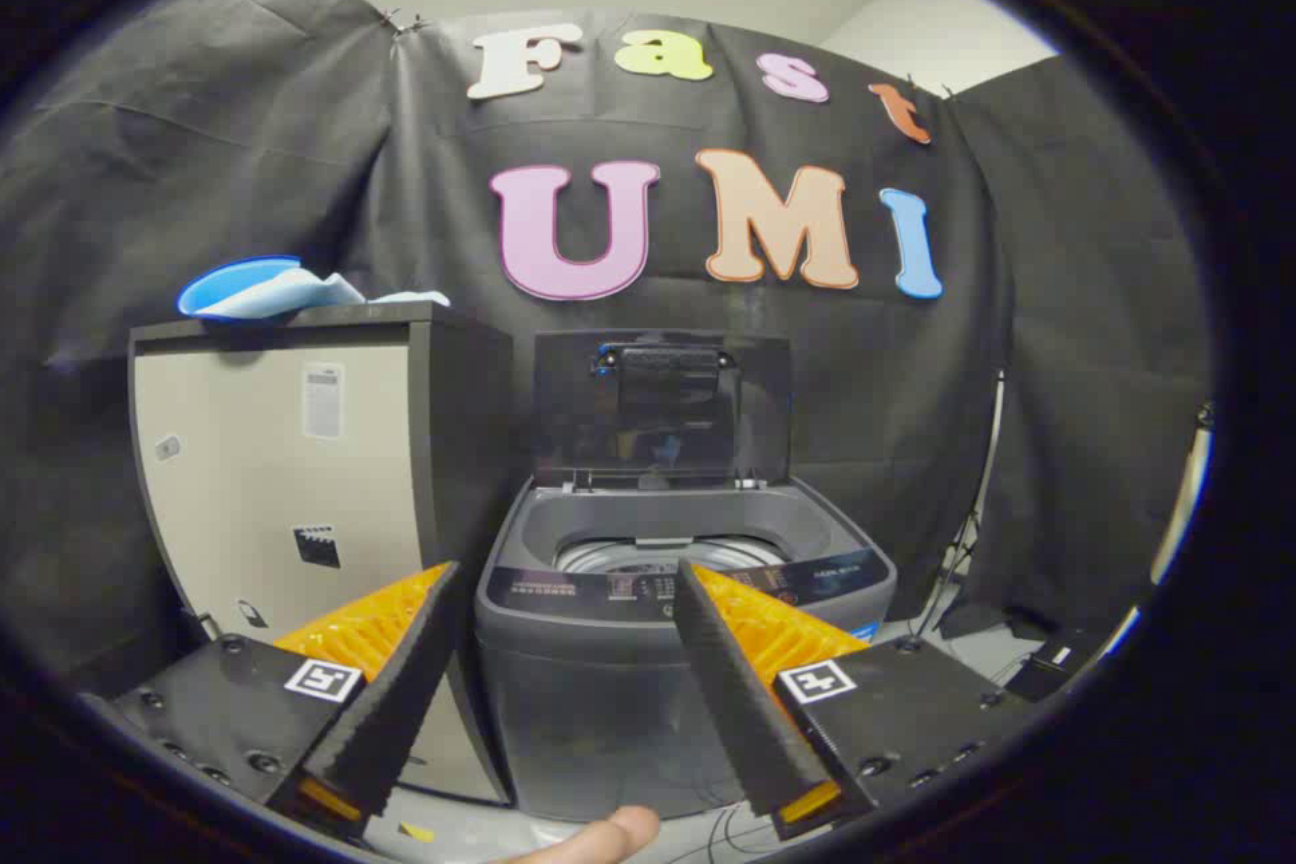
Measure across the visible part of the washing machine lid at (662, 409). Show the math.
True size ≈ 34.0 cm
Opposite edges: (534, 409), (789, 409)
Size in pixels = 789 − 534 = 255 px
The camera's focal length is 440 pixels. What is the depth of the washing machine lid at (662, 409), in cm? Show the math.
Depth = focal length × true size / size in pixels = 440 × 34.0 / 255 = 58.7 cm
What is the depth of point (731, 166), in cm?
69.9
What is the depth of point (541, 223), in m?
0.725
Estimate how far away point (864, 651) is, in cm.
6.5
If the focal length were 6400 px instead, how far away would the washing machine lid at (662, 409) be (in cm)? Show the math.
Depth = focal length × true size / size in pixels = 6400 × 34.0 / 255 = 853.3 cm
